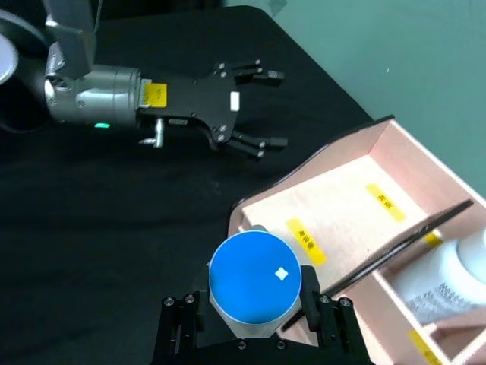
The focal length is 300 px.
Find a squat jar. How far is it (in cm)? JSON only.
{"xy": [254, 282], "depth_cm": 15.3}
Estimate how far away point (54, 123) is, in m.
0.441
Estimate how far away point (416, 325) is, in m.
0.220
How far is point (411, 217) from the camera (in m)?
0.304
